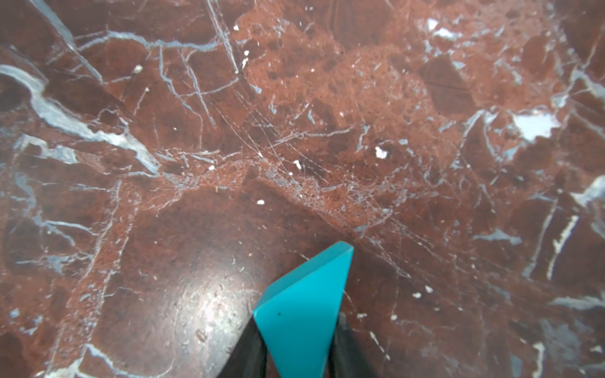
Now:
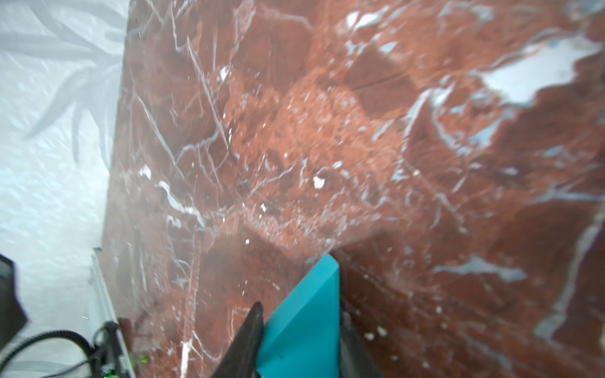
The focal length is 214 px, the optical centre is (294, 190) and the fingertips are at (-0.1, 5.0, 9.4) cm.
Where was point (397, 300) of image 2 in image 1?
[444, 261]
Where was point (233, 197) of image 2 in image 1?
[239, 140]
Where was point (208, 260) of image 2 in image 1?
[160, 224]
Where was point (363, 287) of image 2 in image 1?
[416, 252]
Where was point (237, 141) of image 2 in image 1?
[259, 71]
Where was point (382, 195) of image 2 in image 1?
[441, 178]
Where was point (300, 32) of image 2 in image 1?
[377, 1]
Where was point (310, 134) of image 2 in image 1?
[376, 104]
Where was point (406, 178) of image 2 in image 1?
[461, 168]
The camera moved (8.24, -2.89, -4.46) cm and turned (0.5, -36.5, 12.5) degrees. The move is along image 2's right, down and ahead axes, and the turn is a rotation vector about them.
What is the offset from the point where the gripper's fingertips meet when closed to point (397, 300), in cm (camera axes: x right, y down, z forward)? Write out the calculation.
Match in image 1: (444, 261)
Lens distortion: small
Corrected for the turn = (444, 261) rotated by (-0.5, 36.5, -12.5) degrees = (997, 261)
Disparity in x = 997 − 397 = 600 px
Pixels from centre = 997 − 294 = 703 px
Depth = (focal length × move right − pixels from centre × move ahead) ÷ disparity = (214 × 8.24 − 703 × (-4.46)) ÷ 600 = (1763.36 − (-3135.38)) ÷ 600 = 4898.74 ÷ 600 = 8.2 cm
Right of the camera ≈ 3.9 cm
Down from the camera ≈ 3.9 cm
Offset = (right, down, depth) − fingertips = (3.9, 3.9, 8.2) − (-0.1, 5.0, 9.4) = (4.0, -1.1, -1.2) cm
Between the fingers? maybe
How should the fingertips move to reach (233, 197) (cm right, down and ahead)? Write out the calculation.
Match in image 1: (239, 140)
Lens distortion: small
Corrected for the turn = (239, 140) rotated by (-0.5, 36.5, -12.5) degrees = (369, 138)
Disparity in x = 369 − 233 = 136 px
Pixels from centre = 369 − 294 = 75 px
Depth = (focal length × move right − pixels from centre × move ahead) ÷ disparity = (214 × 8.24 − 75 × (-4.46)) ÷ 136 = (1763.36 − (-334.5)) ÷ 136 = 2097.86 ÷ 136 = 15.4 cm
Right of the camera = (x − centre x) × depth ÷ focal length = (233 − 294) × 15.4 ÷ 214 = -4.4 cm
Down from the camera = (y − centre y) × depth ÷ focal length = (197 − 190) × 15.4 ÷ 214 = 0.5 cm
Offset = (right, down, depth) − fingertips = (-4.4, 0.5, 15.4) − (-0.1, 5.0, 9.4) = (-4.3, -4.5, 6.0) cm
Between the fingers? no
